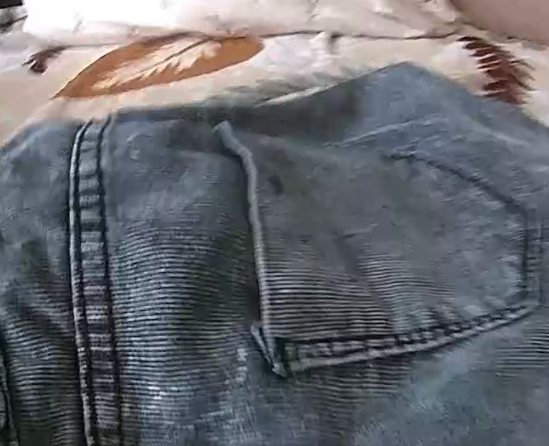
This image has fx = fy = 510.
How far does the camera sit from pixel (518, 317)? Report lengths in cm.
15
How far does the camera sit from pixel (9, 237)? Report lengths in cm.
13
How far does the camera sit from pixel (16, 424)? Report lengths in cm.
10
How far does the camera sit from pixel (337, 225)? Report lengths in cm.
16
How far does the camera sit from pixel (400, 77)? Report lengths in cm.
26
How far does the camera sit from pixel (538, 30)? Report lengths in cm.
49
